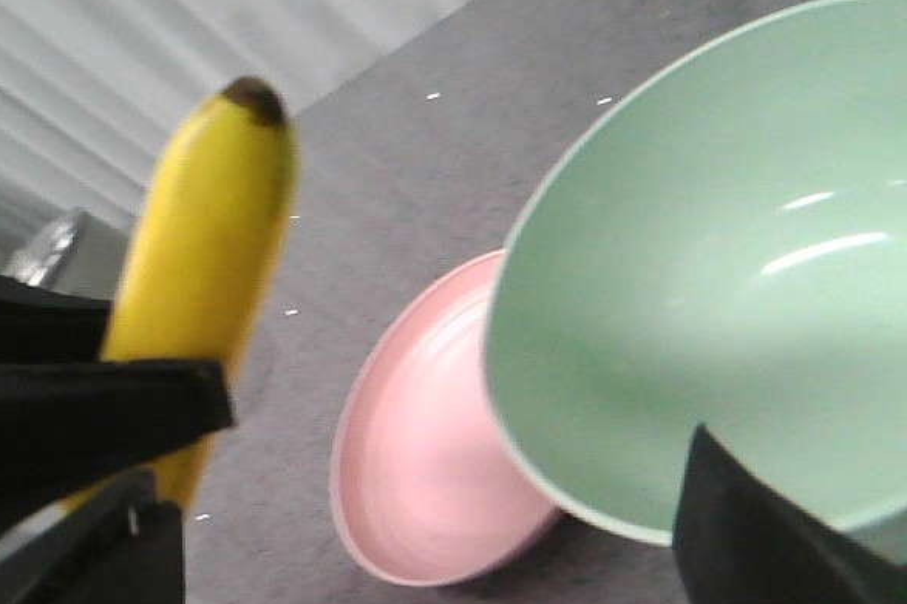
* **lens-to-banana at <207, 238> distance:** 183 millimetres
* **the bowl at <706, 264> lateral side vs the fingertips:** Right
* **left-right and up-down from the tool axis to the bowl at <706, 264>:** 123 millimetres right / 26 millimetres down
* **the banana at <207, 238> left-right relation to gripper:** Left
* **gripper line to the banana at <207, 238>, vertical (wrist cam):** 23 millimetres up
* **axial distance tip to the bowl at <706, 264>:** 216 millimetres
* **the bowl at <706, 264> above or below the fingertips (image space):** Above
